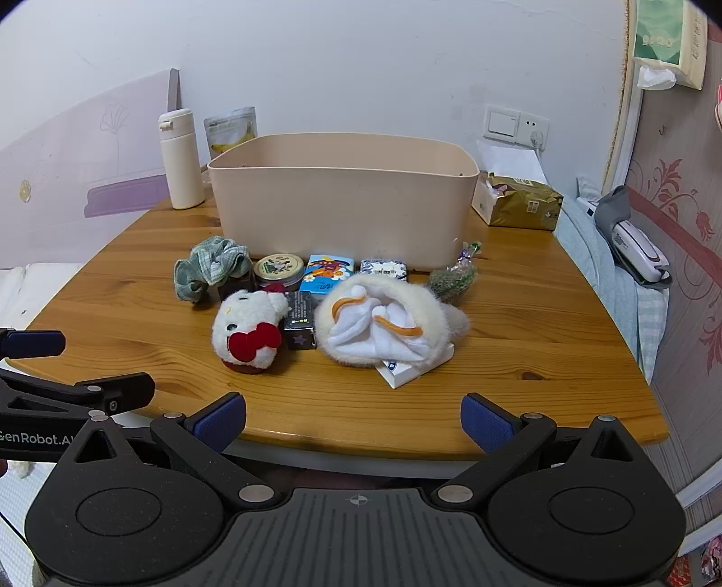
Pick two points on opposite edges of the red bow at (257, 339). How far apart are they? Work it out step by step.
Physical span ≈ 3.9 cm
Opposite edges: (230, 353), (278, 329)
Apparent span = √((278 − 230)² + (353 − 329)²) = 54 px
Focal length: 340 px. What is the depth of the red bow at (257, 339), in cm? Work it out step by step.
Distance = focal length × physical span / apparent span = 340 × 3.9 / 54 = 24.6 cm
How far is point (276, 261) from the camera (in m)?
0.347
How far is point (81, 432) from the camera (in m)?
0.065
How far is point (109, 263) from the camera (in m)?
0.395
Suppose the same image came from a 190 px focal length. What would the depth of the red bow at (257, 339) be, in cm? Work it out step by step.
Distance = focal length × physical span / apparent span = 190 × 3.9 / 54 = 13.7 cm
